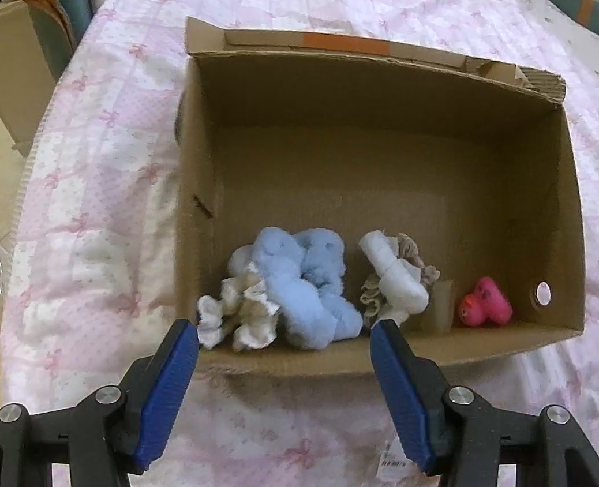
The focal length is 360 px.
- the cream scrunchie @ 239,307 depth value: 21.3 cm
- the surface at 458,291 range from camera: 28.0 cm
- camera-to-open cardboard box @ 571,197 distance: 20.9 cm
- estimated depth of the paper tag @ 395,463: 20.8 cm
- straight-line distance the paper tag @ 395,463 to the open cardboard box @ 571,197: 23.1 cm
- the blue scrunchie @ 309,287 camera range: 21.5 cm
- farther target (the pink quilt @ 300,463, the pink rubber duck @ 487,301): The pink rubber duck
